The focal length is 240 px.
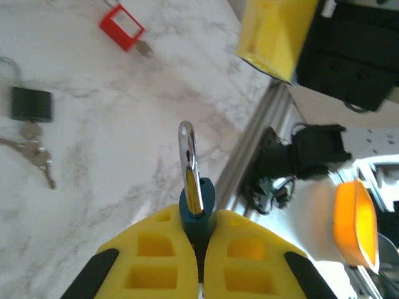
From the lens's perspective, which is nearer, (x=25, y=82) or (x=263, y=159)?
(x=25, y=82)

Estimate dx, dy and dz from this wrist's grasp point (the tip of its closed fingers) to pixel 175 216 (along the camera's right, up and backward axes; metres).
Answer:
(-0.009, 0.006, 0.010)

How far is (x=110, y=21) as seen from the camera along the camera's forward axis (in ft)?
0.96

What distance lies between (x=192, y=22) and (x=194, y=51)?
0.07 m

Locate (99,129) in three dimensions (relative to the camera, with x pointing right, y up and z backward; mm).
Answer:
(-109, 21, -270)

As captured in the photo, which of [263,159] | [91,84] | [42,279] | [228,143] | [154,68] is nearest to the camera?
[42,279]

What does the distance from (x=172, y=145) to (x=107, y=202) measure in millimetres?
119

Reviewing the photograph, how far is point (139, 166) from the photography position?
293 millimetres

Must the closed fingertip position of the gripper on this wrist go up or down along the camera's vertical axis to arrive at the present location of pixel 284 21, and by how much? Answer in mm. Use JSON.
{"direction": "up", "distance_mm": 91}

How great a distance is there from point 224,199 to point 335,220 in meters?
0.44

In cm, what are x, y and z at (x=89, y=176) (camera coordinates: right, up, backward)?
(-11.1, -2.8, -25.0)

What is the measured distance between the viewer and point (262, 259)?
6.5 centimetres

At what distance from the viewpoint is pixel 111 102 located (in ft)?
0.94

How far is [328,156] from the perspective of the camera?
0.38 metres

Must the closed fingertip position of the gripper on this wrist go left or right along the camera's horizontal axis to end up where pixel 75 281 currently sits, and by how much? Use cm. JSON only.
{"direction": "left", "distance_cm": 2.8}

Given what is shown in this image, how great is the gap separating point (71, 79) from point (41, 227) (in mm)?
151

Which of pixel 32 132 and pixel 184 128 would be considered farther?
pixel 32 132

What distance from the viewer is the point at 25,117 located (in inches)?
8.38

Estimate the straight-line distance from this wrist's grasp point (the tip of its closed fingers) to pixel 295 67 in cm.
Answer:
11.6

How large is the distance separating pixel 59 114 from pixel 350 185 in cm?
77.5

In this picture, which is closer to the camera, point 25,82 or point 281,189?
point 25,82

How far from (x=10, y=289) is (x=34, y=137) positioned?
0.402ft

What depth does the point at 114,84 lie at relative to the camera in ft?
0.98

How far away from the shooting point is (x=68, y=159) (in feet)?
0.78

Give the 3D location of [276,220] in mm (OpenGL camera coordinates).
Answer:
(153, -143, -484)

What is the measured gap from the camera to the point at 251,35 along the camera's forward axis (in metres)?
0.11

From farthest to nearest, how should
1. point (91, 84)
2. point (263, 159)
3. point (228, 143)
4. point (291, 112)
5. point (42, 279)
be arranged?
point (291, 112) > point (263, 159) > point (228, 143) > point (91, 84) > point (42, 279)
